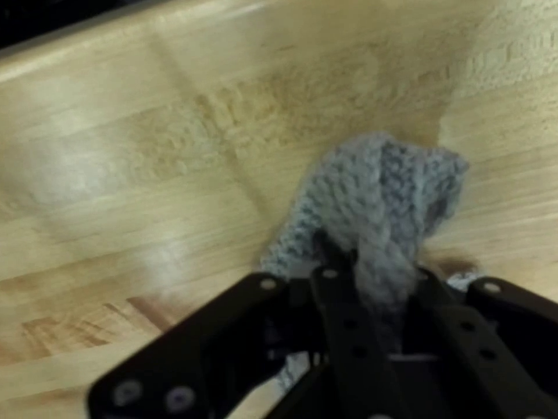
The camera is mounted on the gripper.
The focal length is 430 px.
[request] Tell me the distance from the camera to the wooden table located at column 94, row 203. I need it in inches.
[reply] 6.3 inches
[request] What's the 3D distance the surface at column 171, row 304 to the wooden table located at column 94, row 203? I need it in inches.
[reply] 2.3 inches
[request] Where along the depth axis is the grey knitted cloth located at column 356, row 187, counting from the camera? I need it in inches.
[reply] 5.2 inches
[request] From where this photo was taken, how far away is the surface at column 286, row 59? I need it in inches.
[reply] 5.2 inches
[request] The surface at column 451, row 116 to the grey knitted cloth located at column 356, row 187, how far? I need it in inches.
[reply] 1.7 inches
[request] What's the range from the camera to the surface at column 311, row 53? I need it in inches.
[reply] 5.1 inches
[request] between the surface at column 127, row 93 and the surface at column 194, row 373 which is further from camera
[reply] The surface at column 127, row 93
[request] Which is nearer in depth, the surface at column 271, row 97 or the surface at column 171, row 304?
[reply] The surface at column 271, row 97
